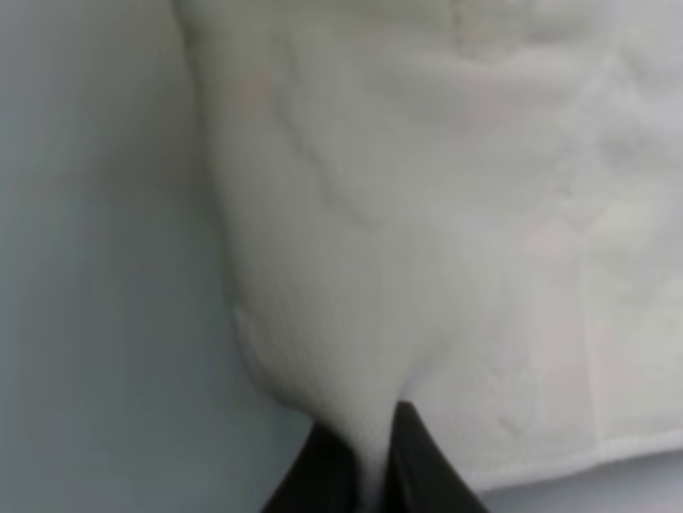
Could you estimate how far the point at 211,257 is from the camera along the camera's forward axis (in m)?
0.178

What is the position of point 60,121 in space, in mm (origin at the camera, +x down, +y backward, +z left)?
(-35, -166, 72)

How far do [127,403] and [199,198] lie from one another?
2.39 inches

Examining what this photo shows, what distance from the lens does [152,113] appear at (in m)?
0.170

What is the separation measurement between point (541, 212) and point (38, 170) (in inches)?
5.66

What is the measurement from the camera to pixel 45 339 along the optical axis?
0.574 ft

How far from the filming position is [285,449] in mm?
192

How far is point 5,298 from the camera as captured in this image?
6.74 inches

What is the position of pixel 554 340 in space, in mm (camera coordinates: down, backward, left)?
(26, -206, -66)

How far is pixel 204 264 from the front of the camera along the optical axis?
178 millimetres

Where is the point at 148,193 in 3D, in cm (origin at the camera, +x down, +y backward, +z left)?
(-1.7, -17.2, 5.2)

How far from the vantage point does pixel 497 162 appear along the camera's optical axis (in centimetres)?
19.9

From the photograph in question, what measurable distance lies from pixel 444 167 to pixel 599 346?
0.078m

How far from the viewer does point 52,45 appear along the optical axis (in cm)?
16.4

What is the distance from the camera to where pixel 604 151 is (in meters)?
0.207

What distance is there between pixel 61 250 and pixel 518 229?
131 mm

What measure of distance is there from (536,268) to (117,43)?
13.6 cm
